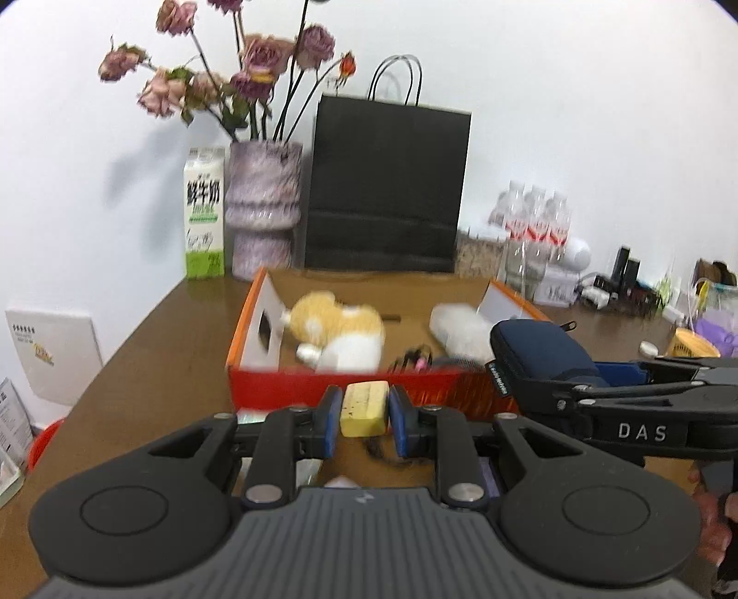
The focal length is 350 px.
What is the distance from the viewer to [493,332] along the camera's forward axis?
0.240 metres

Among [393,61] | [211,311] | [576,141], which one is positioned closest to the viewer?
[211,311]

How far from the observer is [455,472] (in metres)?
0.067

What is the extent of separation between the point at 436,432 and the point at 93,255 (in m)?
0.884

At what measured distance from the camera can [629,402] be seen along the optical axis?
115mm

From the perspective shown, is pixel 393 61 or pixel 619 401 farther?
pixel 393 61

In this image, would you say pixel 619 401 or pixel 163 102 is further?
pixel 163 102

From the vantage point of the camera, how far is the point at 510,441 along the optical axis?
7.6 centimetres

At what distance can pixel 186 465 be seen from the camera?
6.3cm

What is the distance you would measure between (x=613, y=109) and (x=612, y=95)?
41 millimetres

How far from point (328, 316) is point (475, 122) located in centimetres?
53.8

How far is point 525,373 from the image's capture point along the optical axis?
0.197 meters

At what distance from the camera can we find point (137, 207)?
1.998 ft

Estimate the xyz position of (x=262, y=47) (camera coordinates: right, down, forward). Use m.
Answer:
(-0.137, -0.345, 0.343)

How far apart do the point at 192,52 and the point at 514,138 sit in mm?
706

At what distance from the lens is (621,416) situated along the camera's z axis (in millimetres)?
112

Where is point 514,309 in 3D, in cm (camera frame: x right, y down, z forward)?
(19.8, 0.2, 43.1)

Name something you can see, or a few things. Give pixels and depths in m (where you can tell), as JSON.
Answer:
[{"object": "dark cable", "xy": [413, 357]}, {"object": "plush toy", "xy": [339, 330], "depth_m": 0.349}, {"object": "red box", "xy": [295, 385], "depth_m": 0.245}]
